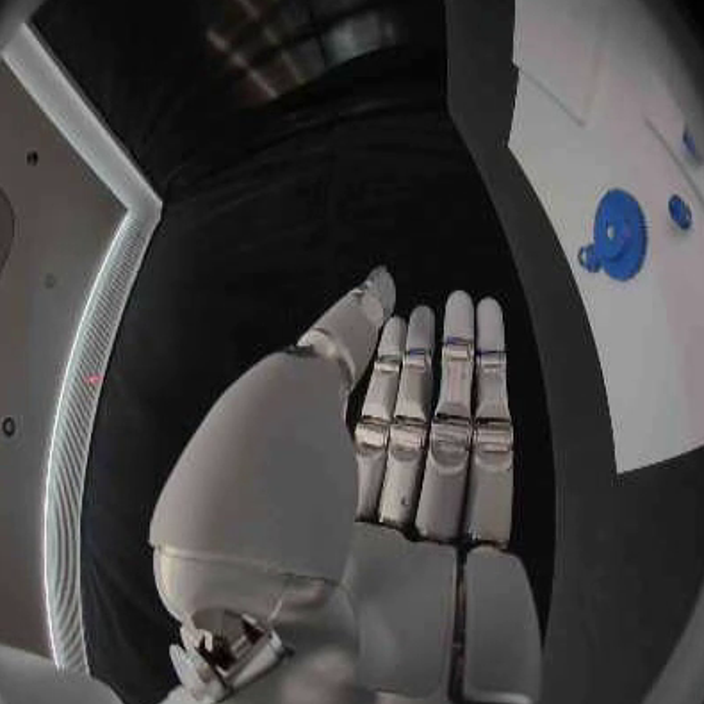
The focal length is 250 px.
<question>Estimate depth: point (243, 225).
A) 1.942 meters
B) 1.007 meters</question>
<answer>B</answer>
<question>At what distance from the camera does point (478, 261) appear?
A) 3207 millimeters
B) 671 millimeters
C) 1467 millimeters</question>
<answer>B</answer>
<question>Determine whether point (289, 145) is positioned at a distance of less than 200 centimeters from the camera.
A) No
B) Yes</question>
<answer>B</answer>
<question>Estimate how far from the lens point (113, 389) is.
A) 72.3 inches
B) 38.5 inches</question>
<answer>B</answer>
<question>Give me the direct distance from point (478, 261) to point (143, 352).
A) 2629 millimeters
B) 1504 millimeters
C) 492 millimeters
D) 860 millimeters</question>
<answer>B</answer>
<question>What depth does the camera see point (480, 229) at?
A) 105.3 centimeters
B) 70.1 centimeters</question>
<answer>B</answer>
